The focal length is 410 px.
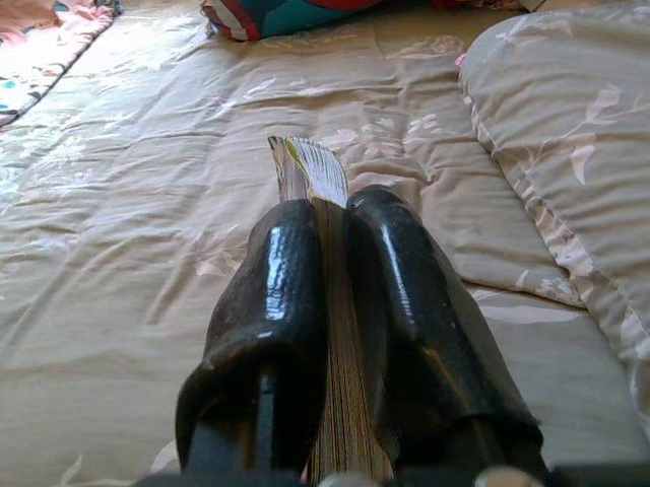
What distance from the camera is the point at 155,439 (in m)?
0.307

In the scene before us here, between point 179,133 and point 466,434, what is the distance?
666 millimetres

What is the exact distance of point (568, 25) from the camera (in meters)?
0.475

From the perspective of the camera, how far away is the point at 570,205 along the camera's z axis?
33.7 centimetres

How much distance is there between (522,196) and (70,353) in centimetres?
46.3

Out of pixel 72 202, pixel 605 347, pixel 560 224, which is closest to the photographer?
pixel 605 347

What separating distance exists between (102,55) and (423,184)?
0.836 metres

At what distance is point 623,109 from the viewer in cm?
35.9

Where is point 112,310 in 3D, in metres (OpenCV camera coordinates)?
(-0.209, 0.071, 0.401)

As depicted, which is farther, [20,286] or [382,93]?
[382,93]

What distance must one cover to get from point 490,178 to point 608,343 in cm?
23.2

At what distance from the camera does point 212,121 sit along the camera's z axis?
0.663 m

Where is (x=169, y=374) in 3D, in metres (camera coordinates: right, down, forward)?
(-0.131, 0.115, 0.344)

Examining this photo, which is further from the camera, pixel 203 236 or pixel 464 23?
pixel 464 23

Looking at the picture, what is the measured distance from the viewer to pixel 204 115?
679 millimetres

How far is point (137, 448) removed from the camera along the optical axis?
305 millimetres

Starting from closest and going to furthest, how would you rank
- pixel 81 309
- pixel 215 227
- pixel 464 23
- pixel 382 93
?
1. pixel 81 309
2. pixel 215 227
3. pixel 382 93
4. pixel 464 23

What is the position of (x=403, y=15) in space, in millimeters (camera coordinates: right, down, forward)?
(175, -480, 855)

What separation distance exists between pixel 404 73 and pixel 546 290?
18.87 inches

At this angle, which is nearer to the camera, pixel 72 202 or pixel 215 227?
pixel 215 227

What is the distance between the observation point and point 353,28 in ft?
2.779

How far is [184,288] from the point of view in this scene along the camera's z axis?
1.348 ft

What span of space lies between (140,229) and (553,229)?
44.4cm
